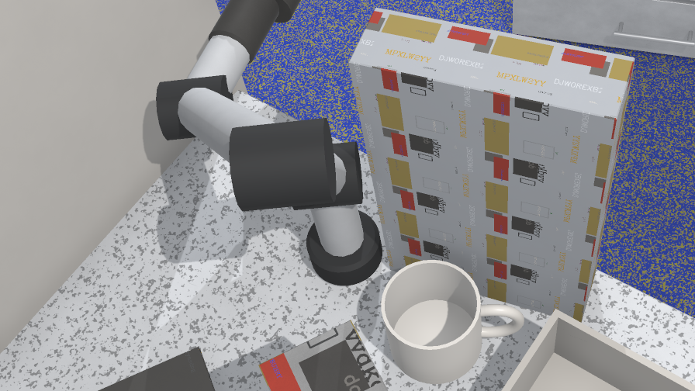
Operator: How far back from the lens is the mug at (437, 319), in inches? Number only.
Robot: 34.0
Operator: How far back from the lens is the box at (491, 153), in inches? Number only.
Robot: 26.6
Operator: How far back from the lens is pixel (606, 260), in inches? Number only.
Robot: 66.1
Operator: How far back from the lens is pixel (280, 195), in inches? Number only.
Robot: 22.5
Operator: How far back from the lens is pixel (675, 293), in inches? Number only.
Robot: 64.1
